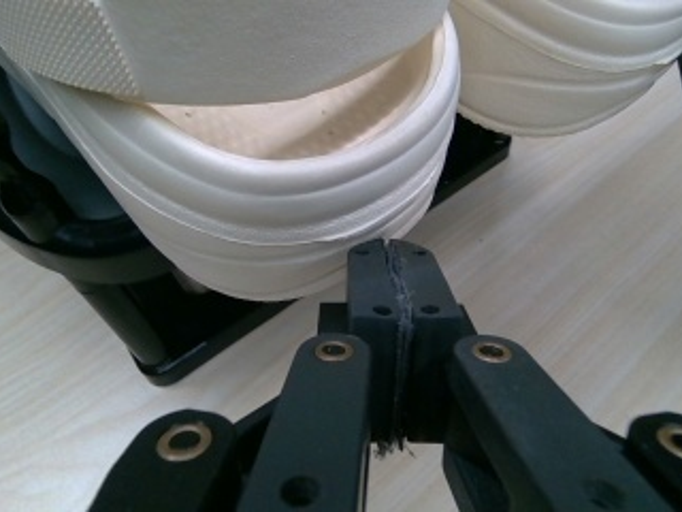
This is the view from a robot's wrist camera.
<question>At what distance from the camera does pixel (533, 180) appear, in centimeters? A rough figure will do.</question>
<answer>Pixel (533, 180) sits about 30 cm away.</answer>
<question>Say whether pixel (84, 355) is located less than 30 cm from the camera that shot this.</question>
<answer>Yes.</answer>
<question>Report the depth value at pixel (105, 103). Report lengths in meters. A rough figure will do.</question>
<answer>I'd estimate 0.08 m.</answer>
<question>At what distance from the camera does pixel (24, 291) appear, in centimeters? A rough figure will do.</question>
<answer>About 27 cm.</answer>
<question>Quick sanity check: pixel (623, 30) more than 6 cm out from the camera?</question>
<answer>Yes.</answer>
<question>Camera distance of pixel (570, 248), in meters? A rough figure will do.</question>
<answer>0.26 m or so.</answer>
